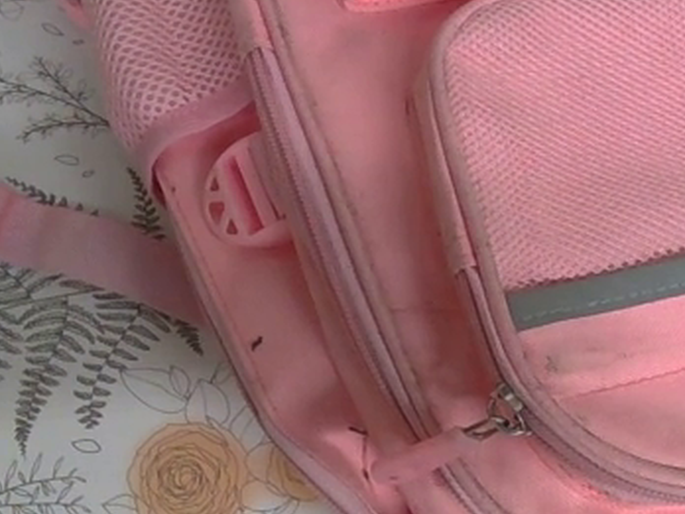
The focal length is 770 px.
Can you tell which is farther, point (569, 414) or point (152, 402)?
point (152, 402)

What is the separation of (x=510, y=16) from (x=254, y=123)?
0.082m

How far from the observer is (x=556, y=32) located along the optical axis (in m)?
0.212

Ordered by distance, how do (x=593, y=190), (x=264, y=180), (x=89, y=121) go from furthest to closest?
(x=89, y=121), (x=264, y=180), (x=593, y=190)

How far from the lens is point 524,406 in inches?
6.87

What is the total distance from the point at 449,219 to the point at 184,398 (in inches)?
5.14

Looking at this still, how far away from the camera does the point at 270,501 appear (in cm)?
26.3

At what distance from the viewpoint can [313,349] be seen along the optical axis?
0.729 feet

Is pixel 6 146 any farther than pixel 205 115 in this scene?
Yes

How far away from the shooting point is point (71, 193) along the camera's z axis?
29.5 cm

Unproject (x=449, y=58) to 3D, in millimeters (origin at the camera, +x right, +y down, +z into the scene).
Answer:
(28, -51, 204)

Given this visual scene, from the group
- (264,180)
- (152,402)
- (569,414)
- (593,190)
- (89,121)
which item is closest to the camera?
(569,414)

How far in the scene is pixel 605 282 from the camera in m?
0.189

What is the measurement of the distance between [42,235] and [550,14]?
0.190 metres

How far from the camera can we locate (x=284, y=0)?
0.232 metres

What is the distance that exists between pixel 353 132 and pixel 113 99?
8.1 cm

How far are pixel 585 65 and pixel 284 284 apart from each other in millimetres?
105

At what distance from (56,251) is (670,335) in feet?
0.689

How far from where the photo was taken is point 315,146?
0.216m

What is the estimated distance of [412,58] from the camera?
228 millimetres

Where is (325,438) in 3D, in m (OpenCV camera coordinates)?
(-0.005, 0.051, 0.213)

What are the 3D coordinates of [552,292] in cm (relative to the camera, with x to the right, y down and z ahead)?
(5.1, 0.9, 18.5)
